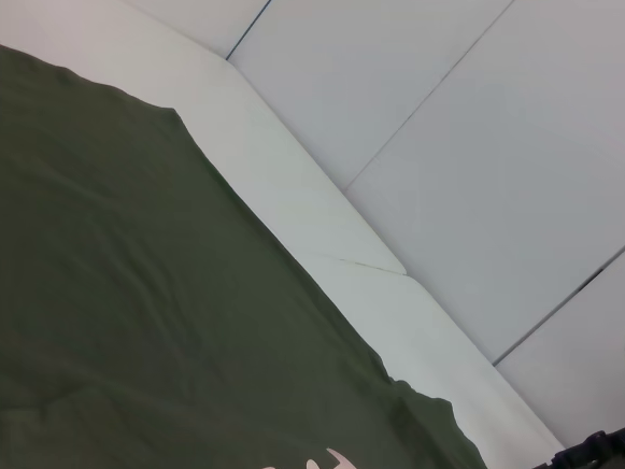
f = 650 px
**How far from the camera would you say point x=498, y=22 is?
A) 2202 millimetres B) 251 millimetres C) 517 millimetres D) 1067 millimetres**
D

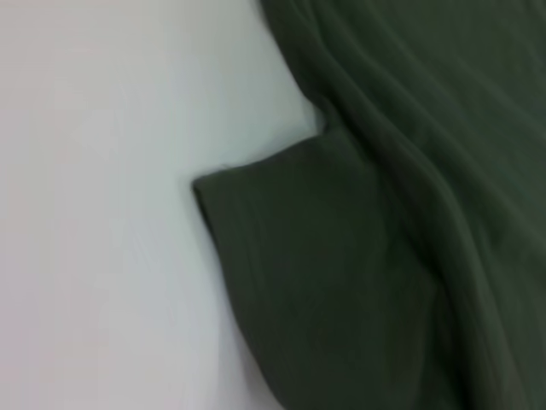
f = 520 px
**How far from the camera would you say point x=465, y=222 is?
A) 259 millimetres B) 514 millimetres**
A

